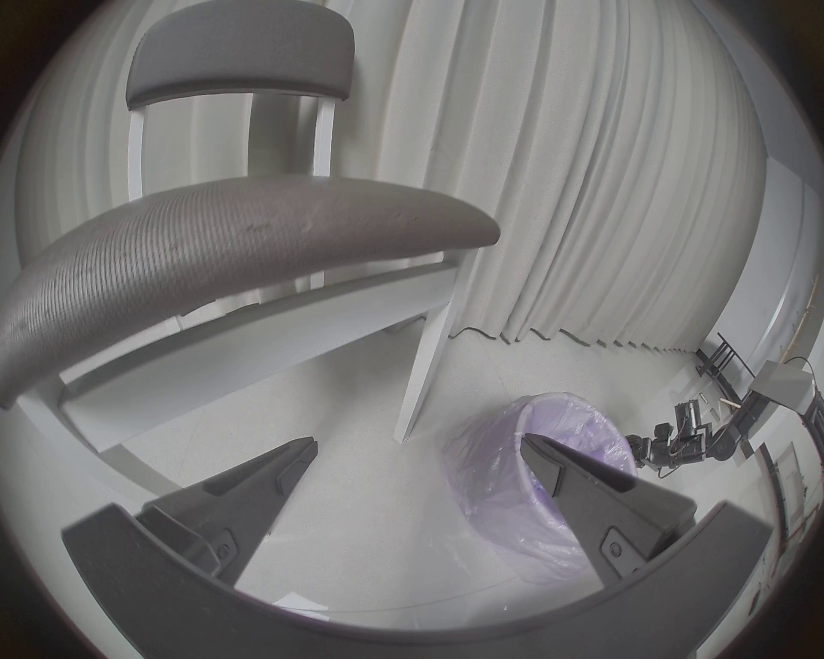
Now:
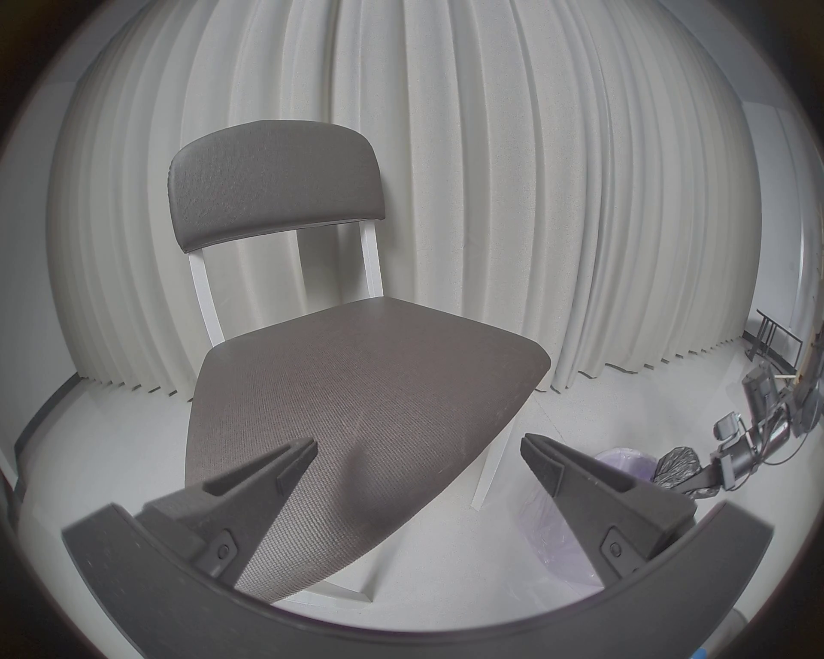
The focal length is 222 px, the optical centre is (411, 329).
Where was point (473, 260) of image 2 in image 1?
[441, 171]
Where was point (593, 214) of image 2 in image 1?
[582, 161]
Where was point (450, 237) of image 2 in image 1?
[419, 138]
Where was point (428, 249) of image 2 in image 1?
[394, 151]
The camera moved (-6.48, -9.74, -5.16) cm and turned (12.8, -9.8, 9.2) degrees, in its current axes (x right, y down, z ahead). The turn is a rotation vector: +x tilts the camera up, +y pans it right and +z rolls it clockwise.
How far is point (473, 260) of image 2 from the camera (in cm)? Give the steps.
Same point in image 1: (441, 171)
Lens distortion: too large to triangulate
Depth by eye ≈ 57.5 cm
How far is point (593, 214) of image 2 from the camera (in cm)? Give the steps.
Same point in image 1: (582, 161)
Lens distortion: too large to triangulate
Depth by eye ≈ 47.7 cm
